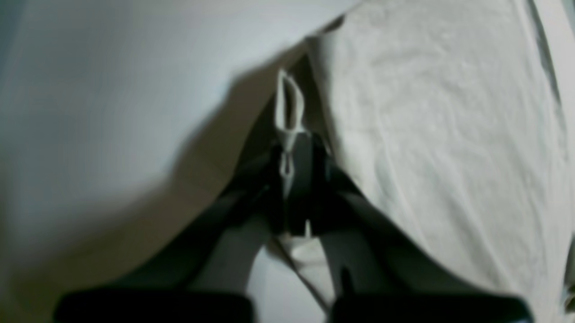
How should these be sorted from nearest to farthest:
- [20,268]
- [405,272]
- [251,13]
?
[405,272]
[20,268]
[251,13]

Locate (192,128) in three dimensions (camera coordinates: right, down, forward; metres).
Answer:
(-0.069, -0.024, 0.167)

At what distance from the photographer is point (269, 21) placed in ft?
0.629

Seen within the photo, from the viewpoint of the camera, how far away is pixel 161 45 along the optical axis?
16.1cm

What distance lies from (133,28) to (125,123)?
0.062m

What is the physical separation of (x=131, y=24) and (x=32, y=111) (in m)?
0.077

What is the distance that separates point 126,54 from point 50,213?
0.103m

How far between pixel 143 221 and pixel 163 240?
17 millimetres

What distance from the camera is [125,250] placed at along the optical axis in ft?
0.488

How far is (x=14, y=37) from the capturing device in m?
0.131

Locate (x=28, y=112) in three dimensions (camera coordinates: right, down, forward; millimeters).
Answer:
(-147, -29, 133)

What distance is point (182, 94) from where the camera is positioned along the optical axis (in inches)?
6.53

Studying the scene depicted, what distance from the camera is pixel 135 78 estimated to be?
0.155 meters

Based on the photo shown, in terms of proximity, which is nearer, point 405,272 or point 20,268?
point 405,272

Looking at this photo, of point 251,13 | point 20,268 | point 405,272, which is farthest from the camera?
point 251,13

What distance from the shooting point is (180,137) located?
6.48 inches

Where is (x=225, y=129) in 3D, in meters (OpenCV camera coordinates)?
(-0.048, -0.025, 0.176)

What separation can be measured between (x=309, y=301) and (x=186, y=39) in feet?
0.707

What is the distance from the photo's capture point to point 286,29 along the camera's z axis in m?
0.197

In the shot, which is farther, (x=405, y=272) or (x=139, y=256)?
(x=139, y=256)

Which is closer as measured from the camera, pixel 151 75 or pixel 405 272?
pixel 405 272

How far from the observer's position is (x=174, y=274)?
5.2cm
